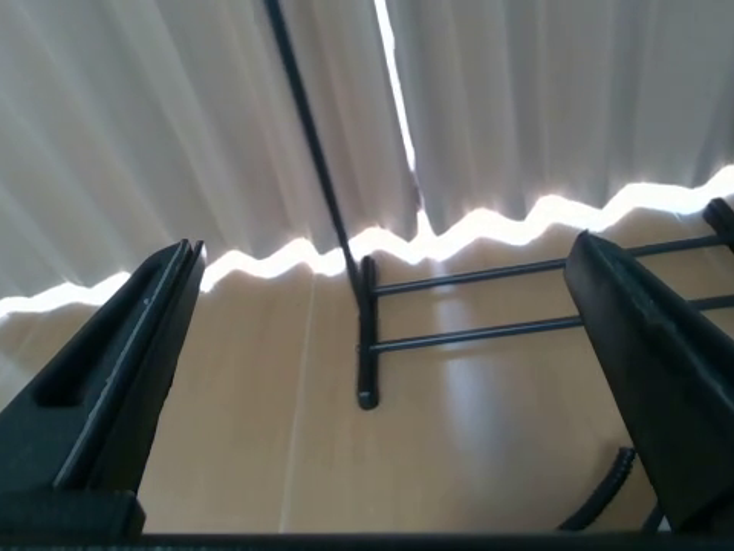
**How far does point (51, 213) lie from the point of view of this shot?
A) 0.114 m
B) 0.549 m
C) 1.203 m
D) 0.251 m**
C) 1.203 m

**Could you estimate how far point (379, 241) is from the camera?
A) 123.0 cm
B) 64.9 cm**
A) 123.0 cm

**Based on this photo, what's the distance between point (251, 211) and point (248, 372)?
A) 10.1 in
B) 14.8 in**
B) 14.8 in

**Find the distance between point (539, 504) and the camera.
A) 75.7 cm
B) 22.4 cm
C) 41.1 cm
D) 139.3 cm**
A) 75.7 cm

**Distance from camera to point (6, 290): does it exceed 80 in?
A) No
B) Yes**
A) No

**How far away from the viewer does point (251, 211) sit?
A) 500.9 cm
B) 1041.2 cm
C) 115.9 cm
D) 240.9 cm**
C) 115.9 cm

